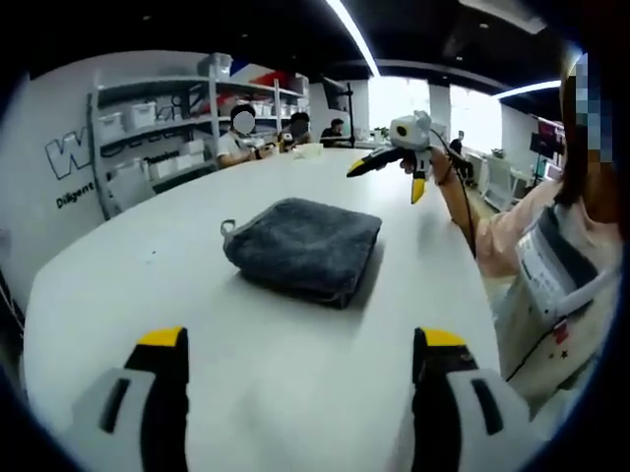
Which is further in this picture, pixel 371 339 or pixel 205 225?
pixel 205 225

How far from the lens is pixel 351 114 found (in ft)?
6.26

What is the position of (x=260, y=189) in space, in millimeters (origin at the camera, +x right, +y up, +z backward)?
(-165, 155, -674)

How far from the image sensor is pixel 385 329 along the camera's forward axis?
19.6cm

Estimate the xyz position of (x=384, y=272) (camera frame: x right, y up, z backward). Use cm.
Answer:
(10.7, -5.4, -27.8)

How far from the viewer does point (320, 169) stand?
912mm

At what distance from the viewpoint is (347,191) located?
23.98 inches

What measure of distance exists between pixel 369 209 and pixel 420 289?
270 millimetres

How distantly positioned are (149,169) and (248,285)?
225.5 cm

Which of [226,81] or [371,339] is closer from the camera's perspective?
[371,339]

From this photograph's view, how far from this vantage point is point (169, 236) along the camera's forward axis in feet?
1.33

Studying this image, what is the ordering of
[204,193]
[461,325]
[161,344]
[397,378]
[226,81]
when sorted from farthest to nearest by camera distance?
[226,81] → [204,193] → [461,325] → [397,378] → [161,344]

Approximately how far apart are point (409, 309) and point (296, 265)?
0.14 m

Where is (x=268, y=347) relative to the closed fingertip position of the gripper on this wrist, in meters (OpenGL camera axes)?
(-0.039, -0.064, -0.060)

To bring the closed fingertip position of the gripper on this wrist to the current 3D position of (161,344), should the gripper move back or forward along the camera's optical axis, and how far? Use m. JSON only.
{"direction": "back", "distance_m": 0.054}

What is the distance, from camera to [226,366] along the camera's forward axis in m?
0.16

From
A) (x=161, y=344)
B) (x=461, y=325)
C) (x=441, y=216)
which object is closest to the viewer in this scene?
(x=161, y=344)

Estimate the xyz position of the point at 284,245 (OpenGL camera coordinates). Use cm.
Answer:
(-3.0, -1.2, -25.1)

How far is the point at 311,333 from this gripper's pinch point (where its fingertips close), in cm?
9.3

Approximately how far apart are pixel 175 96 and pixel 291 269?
3.16 meters

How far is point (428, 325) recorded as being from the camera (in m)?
0.19

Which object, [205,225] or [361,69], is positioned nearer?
[205,225]

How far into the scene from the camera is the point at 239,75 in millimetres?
2981

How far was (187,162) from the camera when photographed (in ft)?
6.38

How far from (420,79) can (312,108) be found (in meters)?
3.29

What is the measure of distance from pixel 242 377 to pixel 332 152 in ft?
5.02

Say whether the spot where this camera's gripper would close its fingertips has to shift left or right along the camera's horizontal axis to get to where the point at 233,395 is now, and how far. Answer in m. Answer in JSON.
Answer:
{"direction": "left", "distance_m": 0.065}
